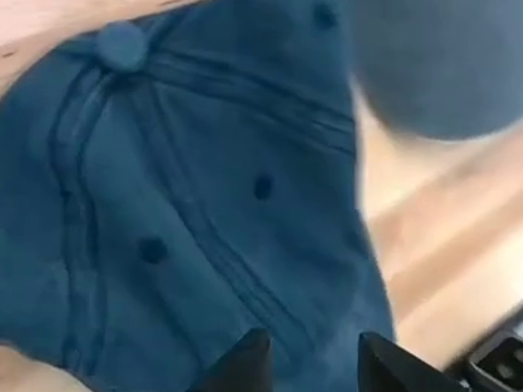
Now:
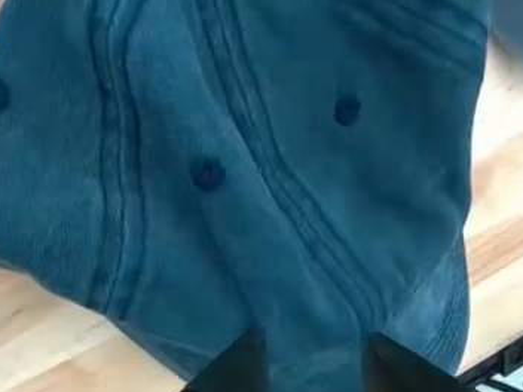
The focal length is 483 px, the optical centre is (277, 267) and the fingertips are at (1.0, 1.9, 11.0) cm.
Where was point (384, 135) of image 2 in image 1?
[293, 205]
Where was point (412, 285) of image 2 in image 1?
[332, 322]
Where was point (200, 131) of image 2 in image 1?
[145, 216]
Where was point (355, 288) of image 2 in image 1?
[284, 329]
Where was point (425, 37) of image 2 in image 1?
[312, 132]
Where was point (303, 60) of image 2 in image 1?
[222, 154]
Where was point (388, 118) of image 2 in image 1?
[295, 191]
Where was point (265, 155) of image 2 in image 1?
[200, 229]
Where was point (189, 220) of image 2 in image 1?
[141, 288]
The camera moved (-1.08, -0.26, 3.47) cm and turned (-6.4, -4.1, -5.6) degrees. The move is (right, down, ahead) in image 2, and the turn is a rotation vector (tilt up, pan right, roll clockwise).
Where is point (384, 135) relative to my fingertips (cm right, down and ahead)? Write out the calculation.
Same point in image 1: (293, 205)
Lens distortion: small
With the camera's turn undone = (293, 205) rotated by (6.4, 4.1, 5.6) degrees = (337, 152)
Shift in x = 337 - 384 = -47 px
Pixels from centre = 337 - 277 = 60 px
Depth = (focal length · move right - pixels from centre · move ahead) / shift = (483 · (-1.08) - 60 · 3.47) / (-47) = (-521.64 - 208.2) / (-47) = -729.84 / (-47) = 15.5 cm
Right of the camera = (x - centre x) · depth / focal length = (384 - 277) · 15.5 / 483 = 3.4 cm
Down from the camera = (y - centre y) · depth / focal length = (135 - 267) · 15.5 / 483 = -4.2 cm
From the fingertips = (right, down, depth) - fingertips = (3.4, -4.2, 15.5) - (1.0, 1.9, 11.0) = (2.4, -6.1, 4.5) cm
Would the fingertips close on that exact spot? no
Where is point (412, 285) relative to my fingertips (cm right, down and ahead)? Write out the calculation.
Same point in image 1: (332, 322)
Lens distortion: small
With the camera's turn undone = (332, 322) rotated by (6.4, 4.1, 5.6) degrees = (364, 275)
Shift in x = 364 - 412 = -48 px
Pixels from centre = 364 - 277 = 87 px
Depth = (focal length · move right - pixels from centre · move ahead) / shift = (483 · (-1.08) - 87 · 3.47) / (-48) = (-521.64 - 301.89) / (-48) = -823.53 / (-48) = 17.2 cm
Right of the camera = (x - centre x) · depth / focal length = (412 - 277) · 17.2 / 483 = 4.8 cm
Down from the camera = (y - centre y) · depth / focal length = (285 - 267) · 17.2 / 483 = 0.6 cm
From the fingertips = (right, down, depth) - fingertips = (4.8, 0.6, 17.2) - (1.0, 1.9, 11.0) = (3.8, -1.3, 6.2) cm
Would the fingertips close on that exact spot? no
